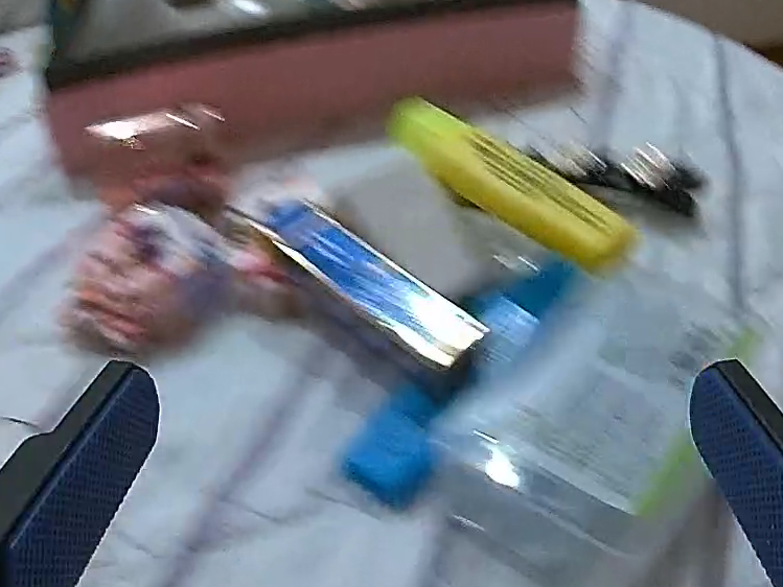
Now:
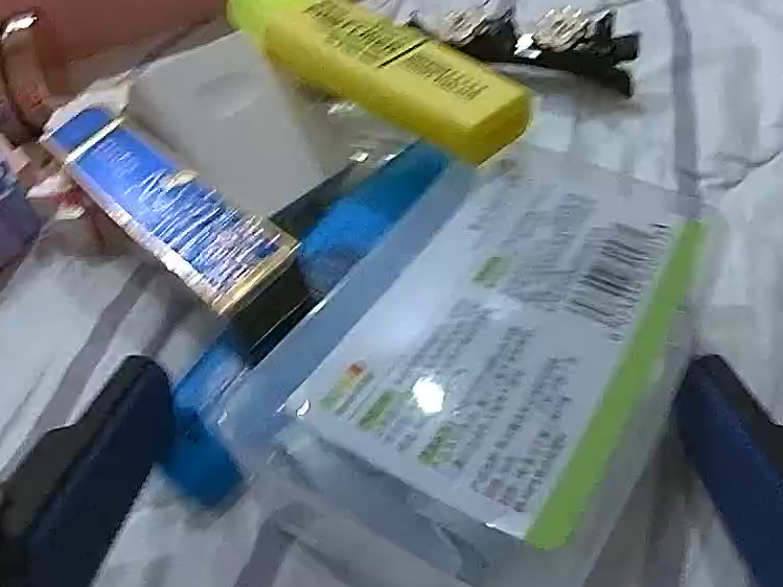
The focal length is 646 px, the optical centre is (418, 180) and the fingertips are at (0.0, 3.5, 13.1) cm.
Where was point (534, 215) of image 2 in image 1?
[636, 314]
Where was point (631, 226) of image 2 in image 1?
[701, 324]
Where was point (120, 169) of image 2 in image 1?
[338, 259]
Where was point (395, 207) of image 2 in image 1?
[539, 300]
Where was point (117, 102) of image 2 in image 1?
[314, 200]
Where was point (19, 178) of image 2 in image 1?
[218, 249]
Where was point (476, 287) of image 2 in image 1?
[601, 362]
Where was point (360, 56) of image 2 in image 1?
[515, 188]
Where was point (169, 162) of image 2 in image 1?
[374, 255]
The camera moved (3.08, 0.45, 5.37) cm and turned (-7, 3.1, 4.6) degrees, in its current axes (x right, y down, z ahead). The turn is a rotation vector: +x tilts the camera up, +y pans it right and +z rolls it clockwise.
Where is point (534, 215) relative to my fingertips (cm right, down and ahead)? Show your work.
In image 1: (636, 314)
Lens distortion: too large to triangulate
Depth ≈ 11.6 cm
Right of the camera = (x − centre x) × depth ÷ focal length = (534 − 418) × 11.6 ÷ 646 = 2.1 cm
Down from the camera = (y − centre y) × depth ÷ focal length = (215 − 180) × 11.6 ÷ 646 = 0.6 cm
From the fingertips = (right, down, depth) − fingertips = (2.1, 0.6, 11.6) − (0.0, 3.5, 13.1) = (2.1, -2.9, -1.5) cm
Between the fingers? no
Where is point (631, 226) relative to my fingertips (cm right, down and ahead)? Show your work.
In image 1: (701, 324)
Lens distortion: too large to triangulate
Depth ≈ 11.3 cm
Right of the camera ≈ 3.9 cm
Down from the camera ≈ 0.8 cm
From the fingertips = (right, down, depth) − fingertips = (3.9, 0.8, 11.3) − (0.0, 3.5, 13.1) = (3.9, -2.7, -1.8) cm
Between the fingers? no
